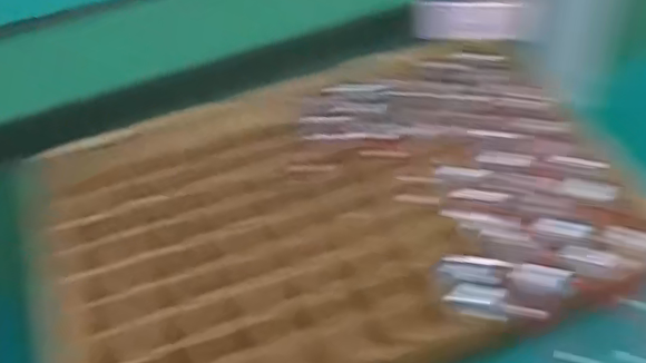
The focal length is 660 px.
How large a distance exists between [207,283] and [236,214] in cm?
6.3

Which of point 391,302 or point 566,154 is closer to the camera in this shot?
point 391,302

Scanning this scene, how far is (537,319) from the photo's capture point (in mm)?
408

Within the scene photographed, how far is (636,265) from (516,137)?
149 mm

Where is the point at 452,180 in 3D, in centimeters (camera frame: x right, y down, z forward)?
(10.0, 0.0, 49.7)

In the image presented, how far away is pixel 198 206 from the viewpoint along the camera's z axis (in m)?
0.501

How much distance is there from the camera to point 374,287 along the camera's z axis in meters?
0.437

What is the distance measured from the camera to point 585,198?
0.469 meters

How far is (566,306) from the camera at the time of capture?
409 mm

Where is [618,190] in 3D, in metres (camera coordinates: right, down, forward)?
(0.222, 0.007, 0.473)

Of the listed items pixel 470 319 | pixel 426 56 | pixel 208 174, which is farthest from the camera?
pixel 426 56

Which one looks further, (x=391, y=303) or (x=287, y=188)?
(x=287, y=188)

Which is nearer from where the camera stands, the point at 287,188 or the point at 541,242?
the point at 541,242

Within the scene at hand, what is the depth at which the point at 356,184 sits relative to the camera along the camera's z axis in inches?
19.80

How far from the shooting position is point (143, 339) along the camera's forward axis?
0.413 meters

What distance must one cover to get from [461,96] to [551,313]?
22.7cm

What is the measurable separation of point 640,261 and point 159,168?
1.212 ft

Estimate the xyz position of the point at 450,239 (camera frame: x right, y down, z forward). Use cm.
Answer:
(9.0, 4.1, 45.5)

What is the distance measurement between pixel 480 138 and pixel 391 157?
7.5 centimetres

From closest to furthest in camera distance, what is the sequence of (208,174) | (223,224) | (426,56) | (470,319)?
(470,319) < (223,224) < (208,174) < (426,56)

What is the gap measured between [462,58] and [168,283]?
0.337 metres

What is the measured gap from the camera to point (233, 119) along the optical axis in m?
0.584

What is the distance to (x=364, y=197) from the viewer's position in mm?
493
